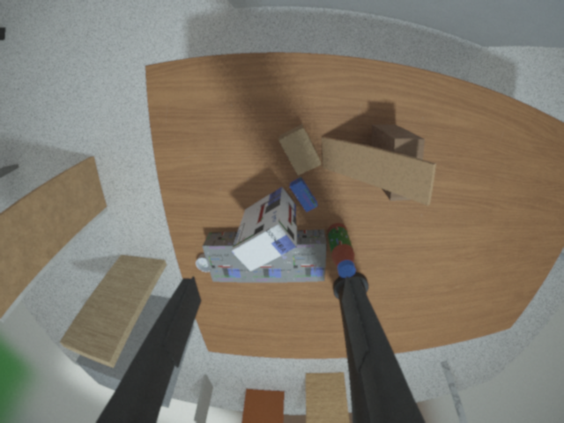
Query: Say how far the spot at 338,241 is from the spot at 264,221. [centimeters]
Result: 15.1 cm
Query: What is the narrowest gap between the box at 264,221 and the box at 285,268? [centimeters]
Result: 1.1 cm
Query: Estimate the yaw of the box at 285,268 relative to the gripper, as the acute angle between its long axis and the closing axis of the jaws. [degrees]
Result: 2 deg
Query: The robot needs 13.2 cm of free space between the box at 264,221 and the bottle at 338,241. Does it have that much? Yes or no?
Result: no
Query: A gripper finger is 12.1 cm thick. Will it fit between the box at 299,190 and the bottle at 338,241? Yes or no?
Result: no
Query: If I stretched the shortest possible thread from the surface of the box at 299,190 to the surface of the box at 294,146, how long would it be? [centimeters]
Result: 1.9 cm
